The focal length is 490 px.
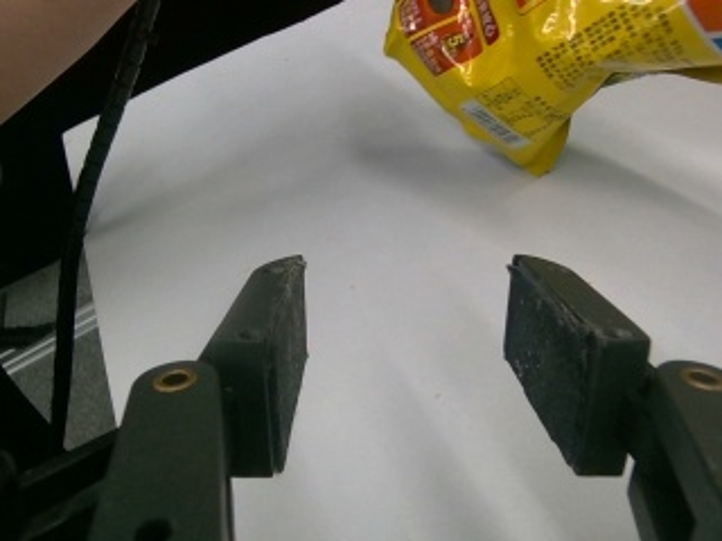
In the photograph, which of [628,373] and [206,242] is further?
[206,242]

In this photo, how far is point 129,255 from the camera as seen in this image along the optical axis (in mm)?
273

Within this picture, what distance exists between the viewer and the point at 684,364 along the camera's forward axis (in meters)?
0.069

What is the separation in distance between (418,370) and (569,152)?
0.137 m

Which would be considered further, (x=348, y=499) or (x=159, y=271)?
(x=159, y=271)

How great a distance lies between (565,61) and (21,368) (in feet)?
4.253

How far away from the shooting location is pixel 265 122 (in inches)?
12.85

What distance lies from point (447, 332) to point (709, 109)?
0.175 meters

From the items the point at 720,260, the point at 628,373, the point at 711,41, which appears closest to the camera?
the point at 628,373

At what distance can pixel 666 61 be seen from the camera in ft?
0.518

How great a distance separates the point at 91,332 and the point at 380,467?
1.176m

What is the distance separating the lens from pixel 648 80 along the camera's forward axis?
25.9cm

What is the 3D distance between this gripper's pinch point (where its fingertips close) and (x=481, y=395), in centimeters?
7.7

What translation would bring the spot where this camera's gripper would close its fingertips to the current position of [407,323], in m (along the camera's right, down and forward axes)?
(0.008, 0.015, 0.086)

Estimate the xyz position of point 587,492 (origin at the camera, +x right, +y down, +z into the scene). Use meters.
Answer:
(0.067, 0.066, 0.143)

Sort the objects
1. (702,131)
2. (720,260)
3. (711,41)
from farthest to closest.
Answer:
(702,131) → (720,260) → (711,41)

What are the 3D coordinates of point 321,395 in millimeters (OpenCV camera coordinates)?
(-15, 48, 187)

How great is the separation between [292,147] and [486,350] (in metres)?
0.182

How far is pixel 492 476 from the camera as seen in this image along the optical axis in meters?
0.153

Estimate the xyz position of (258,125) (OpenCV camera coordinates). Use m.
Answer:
(-0.068, -0.097, 0.327)

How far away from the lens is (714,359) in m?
0.159

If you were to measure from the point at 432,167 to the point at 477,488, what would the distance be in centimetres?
16.0

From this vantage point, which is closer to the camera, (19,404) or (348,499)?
(348,499)

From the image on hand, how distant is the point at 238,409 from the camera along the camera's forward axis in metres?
0.075

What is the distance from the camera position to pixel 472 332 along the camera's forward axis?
188mm

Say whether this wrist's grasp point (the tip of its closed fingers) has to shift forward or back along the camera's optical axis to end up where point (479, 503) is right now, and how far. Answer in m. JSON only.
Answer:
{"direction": "forward", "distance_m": 0.037}

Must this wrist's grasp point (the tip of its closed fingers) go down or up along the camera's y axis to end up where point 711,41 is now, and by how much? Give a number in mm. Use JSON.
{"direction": "up", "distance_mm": 75}
